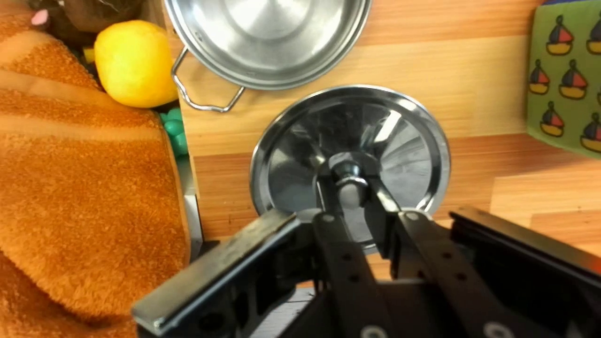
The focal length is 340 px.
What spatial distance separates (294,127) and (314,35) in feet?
0.197

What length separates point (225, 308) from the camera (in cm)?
8.8

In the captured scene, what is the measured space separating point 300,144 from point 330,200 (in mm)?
37

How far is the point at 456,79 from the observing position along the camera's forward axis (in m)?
0.215

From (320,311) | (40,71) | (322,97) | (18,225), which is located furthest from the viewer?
(40,71)

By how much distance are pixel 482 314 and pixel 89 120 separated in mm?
262

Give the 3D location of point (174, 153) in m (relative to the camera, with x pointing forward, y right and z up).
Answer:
(0.280, -0.102, 0.013)

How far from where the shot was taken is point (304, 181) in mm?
183

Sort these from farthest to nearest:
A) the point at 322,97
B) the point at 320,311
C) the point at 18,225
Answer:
the point at 18,225
the point at 322,97
the point at 320,311

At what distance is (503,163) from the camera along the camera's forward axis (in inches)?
9.30

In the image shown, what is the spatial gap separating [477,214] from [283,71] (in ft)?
0.416

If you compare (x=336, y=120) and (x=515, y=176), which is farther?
(x=515, y=176)

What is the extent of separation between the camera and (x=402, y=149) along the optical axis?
0.574 feet

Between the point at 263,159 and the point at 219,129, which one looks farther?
the point at 219,129

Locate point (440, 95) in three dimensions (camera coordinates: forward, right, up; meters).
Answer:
(0.218, 0.089, 0.047)

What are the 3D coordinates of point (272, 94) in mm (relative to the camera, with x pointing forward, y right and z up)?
(216, -18, 47)

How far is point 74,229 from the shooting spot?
20.2cm

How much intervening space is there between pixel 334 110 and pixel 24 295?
0.187 metres

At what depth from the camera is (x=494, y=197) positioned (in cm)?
24.6

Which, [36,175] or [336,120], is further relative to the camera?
[36,175]

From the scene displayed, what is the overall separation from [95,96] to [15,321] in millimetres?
152

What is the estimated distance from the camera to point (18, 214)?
0.655ft

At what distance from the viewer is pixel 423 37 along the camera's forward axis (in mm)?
205
